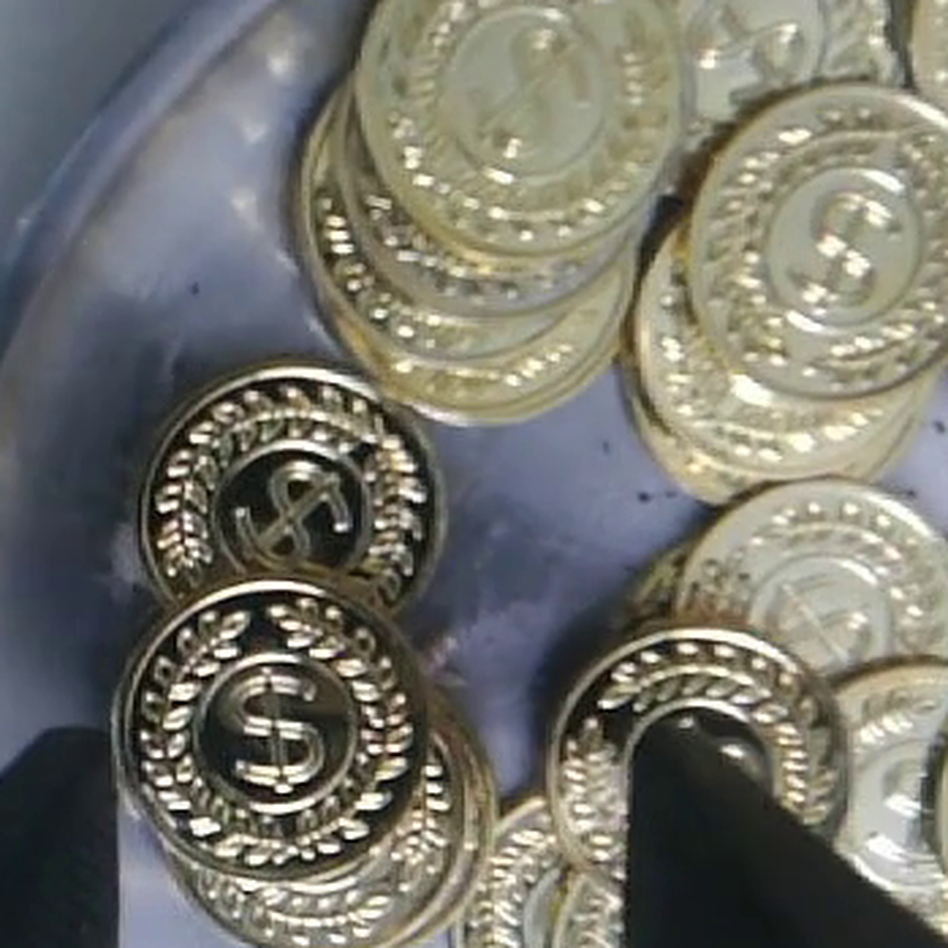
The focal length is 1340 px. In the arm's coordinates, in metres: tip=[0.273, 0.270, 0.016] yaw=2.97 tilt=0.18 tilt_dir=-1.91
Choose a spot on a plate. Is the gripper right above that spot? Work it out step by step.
Plate: pixel (148, 275)
Spot straight below the gripper: (371, 737)
Gap right in the picture ≈ -0.023 m
Gap up in the picture ≈ 0.047 m
Picture right, in the arm's axes = (cos(yaw), sin(yaw)) = (cos(2.97), sin(2.97)) = (-0.985, 0.171)
Picture up, in the arm's axes = (-sin(yaw), cos(yaw)) = (-0.171, -0.985)
Move = gap right × picture right + gap up × picture up = -0.023 × (-0.985, 0.171) + 0.047 × (-0.171, -0.985) = (0.015, -0.050) m
Target = tip + move = (0.273, 0.270) + (0.015, -0.050) = (0.288, 0.220) m
Distance to move = √(0.015² + (-0.050)²) = 0.052 m
Lined up (within 0.02 m)? 0.052 ≥ 0.02, so no
